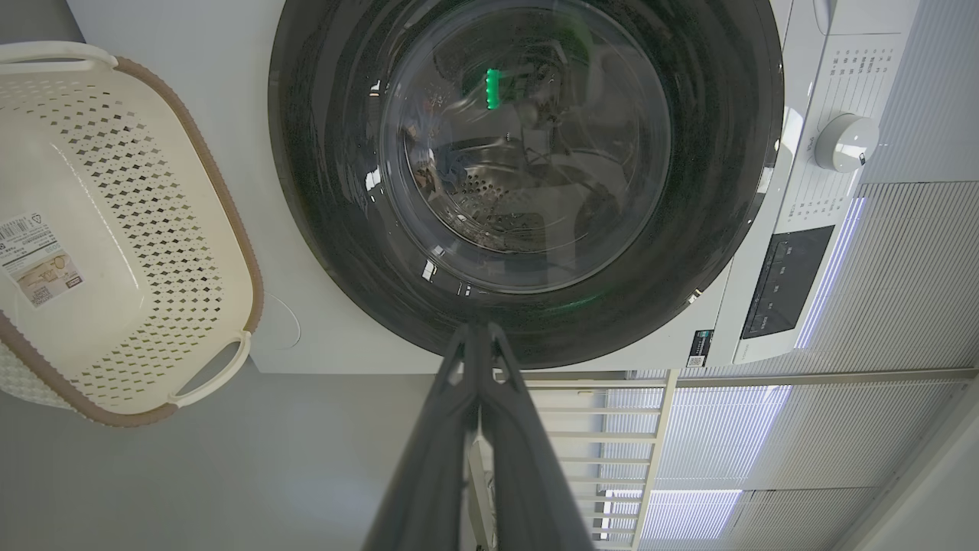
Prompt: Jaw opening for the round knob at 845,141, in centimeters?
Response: My estimate is 4.7 centimeters.

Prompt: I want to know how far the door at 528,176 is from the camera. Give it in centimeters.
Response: Approximately 41.4 centimeters.

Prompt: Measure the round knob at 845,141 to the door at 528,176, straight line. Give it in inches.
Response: About 11.3 inches, straight-line.

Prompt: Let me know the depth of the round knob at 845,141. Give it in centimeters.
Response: Roughly 31.0 centimeters from the viewpoint.

